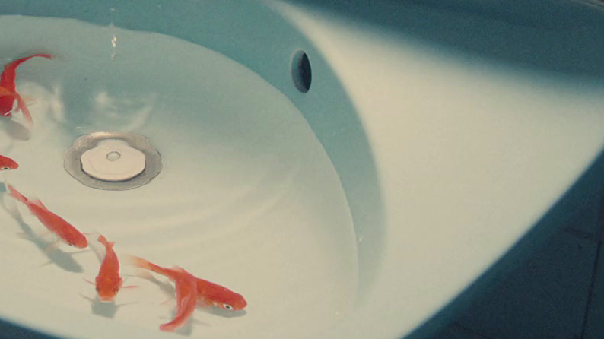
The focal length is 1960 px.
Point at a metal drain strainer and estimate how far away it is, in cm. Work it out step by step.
Pixel: (112, 160)
Endpoints: (62, 158), (160, 161)
Size in pixels = sqrt((160 - 62)^2 + (161 - 158)^2) = 98 px
True size: about 6.4 cm
Distance from the camera = focal length * true size / size in pixels = 1960 * 6.4 / 98 = 128.0 cm
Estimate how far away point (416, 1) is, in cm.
129.5
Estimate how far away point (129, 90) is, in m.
1.34
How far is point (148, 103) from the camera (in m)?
1.33
